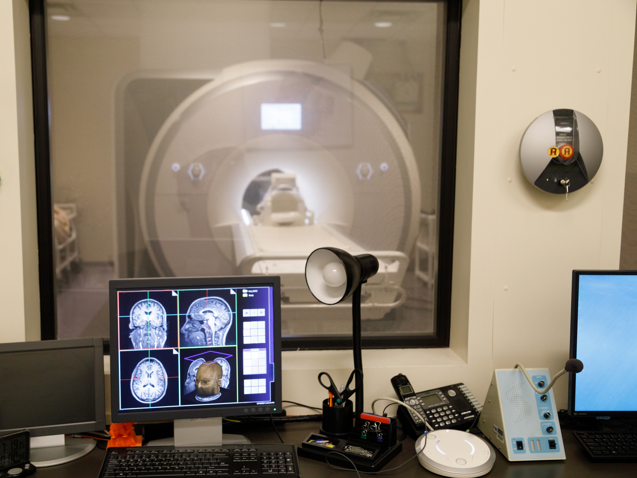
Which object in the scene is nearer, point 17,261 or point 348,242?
point 17,261

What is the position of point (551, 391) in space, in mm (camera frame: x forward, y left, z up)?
(1513, -704, -460)

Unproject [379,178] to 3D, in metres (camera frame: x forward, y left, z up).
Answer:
(1.84, -0.23, 0.22)

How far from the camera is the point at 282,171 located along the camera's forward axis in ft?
5.96

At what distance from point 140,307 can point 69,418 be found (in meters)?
0.39

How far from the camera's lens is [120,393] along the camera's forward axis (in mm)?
1412

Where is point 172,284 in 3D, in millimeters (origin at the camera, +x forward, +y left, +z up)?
(1418, 415, -128)

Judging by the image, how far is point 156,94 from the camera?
174 cm

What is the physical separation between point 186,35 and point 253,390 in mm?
1213

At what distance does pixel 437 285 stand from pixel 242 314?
804mm

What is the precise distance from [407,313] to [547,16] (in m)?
1.12

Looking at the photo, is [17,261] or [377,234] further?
[377,234]

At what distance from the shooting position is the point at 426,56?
1.82 meters

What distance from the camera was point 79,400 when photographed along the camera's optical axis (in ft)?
4.77

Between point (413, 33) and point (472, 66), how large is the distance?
262 millimetres

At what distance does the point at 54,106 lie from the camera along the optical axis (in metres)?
1.71

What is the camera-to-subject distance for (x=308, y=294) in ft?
6.05

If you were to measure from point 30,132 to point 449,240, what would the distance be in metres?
1.50

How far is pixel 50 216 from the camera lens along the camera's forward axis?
172 centimetres

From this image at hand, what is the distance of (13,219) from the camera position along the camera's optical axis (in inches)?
61.2
